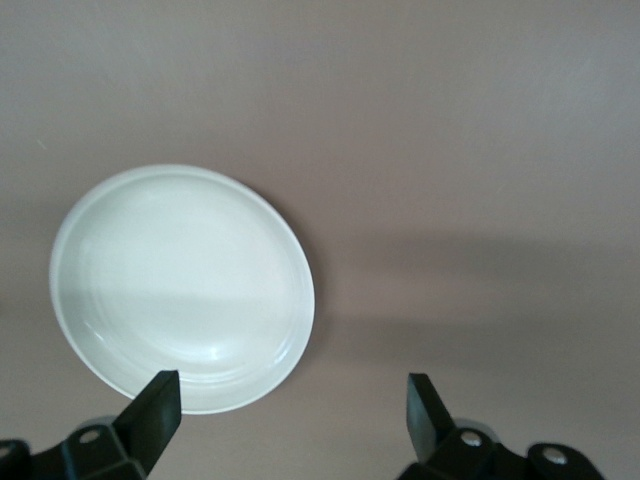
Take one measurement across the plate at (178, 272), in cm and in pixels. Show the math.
Actual span ≈ 19.9 cm
Edge pixels: (52, 251), (311, 323)
Span in the image = √((311 - 52)² + (323 - 251)²) = 269 px
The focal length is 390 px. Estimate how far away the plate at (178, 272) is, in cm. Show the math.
Distance = focal length × actual span / span in the image = 390 × 19.9 / 269 = 28.9 cm
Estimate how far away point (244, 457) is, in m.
0.355
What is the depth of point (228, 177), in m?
0.292
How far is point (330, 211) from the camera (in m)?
0.297
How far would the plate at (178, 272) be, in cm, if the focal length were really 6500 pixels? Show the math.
Distance = focal length × actual span / span in the image = 6500 × 19.9 / 269 = 480.9 cm
